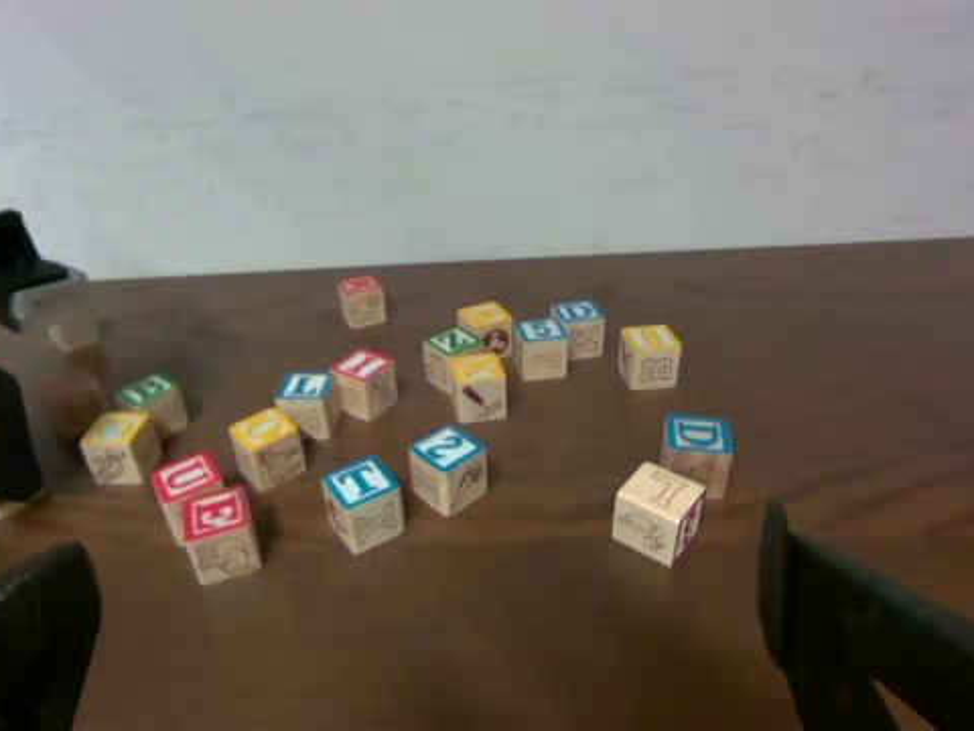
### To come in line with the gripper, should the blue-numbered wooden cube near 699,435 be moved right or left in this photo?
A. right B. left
B.

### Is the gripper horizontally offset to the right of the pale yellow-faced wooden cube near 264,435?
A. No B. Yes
B.

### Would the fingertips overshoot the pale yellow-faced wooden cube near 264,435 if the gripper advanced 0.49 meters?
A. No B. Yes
B.

